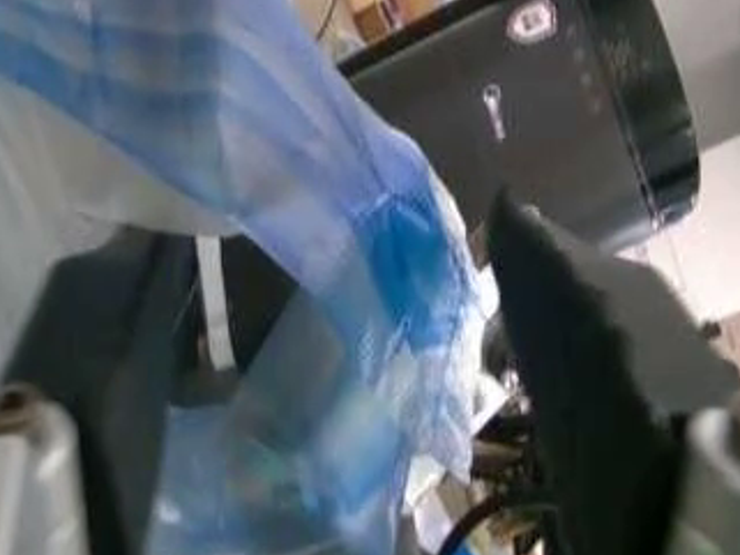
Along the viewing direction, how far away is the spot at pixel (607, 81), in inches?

The camera is 26.9 in from the spot at pixel (607, 81).

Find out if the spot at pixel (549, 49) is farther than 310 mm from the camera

yes

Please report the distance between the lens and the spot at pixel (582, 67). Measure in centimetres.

The depth is 68.6 cm.

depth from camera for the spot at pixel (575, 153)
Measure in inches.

Roughly 26.6 in.

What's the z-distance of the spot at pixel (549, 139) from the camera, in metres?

Its depth is about 0.679 m.

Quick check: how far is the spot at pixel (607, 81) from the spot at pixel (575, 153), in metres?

~0.057 m

